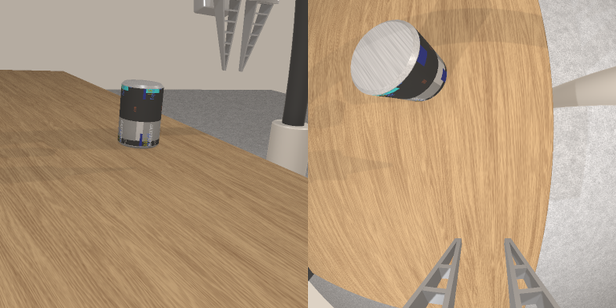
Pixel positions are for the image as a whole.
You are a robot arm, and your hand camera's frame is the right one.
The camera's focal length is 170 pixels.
* **gripper-frame in-plane fingertip move to the can seen at (397, 63):** left by 6.8 centimeters / up by 12.0 centimeters
